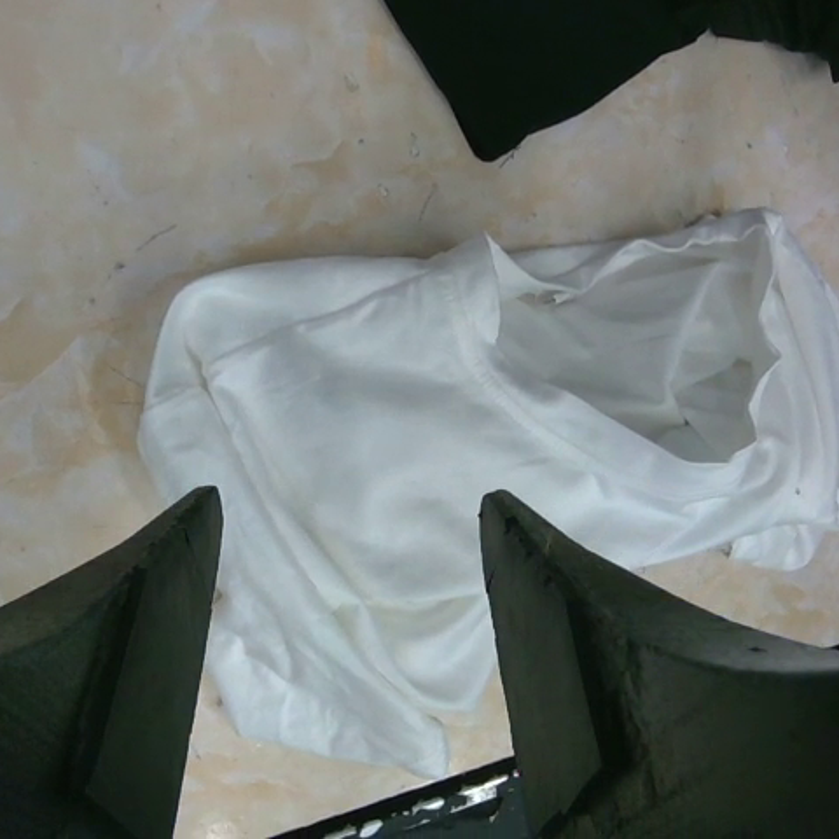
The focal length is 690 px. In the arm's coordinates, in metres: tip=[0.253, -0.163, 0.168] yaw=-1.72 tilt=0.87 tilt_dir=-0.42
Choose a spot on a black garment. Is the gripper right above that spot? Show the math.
Black garment: pixel (520, 65)
Going straight down, the gripper lands at: (267, 460)
Gap right in the image ≈ 0.123 m
Gap up in the image ≈ 0.174 m
Image right, in the arm's axes = (cos(yaw), sin(yaw)) = (cos(-1.72), sin(-1.72)) = (-0.149, -0.989)
Image up, in the arm's axes = (-sin(yaw), cos(yaw)) = (0.989, -0.149)
Move = gap right × image right + gap up × image up = 0.123 × (-0.149, -0.989) + 0.174 × (0.989, -0.149) = (0.154, -0.148) m
New position = tip + move = (0.253, -0.163) + (0.154, -0.148) = (0.407, -0.311) m
Length of the move = √(0.154² + (-0.148)²) = 0.214 m
Lined up (within 0.02 m)? 0.214 ≥ 0.02, so no
